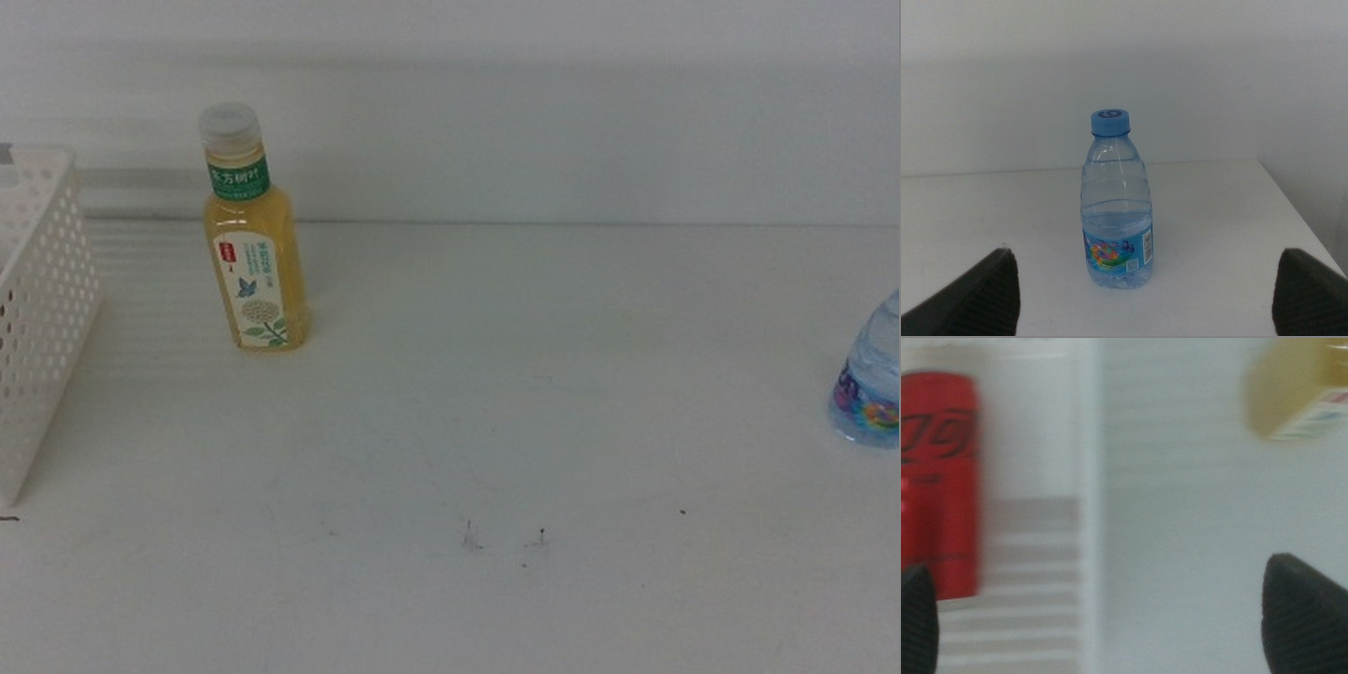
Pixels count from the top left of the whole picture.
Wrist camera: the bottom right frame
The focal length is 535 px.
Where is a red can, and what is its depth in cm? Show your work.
Position in the image: (934, 479)
Opposite edges: (934, 372), (934, 576)
Size in the image = 576 − 372 = 204 px
Real size ≈ 11.8 cm
Distance = focal length × real size ÷ size in the image = 535 × 11.8 ÷ 204 = 30.9 cm
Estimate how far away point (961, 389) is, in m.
0.325
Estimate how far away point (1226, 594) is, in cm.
35.6
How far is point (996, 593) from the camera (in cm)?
34.5
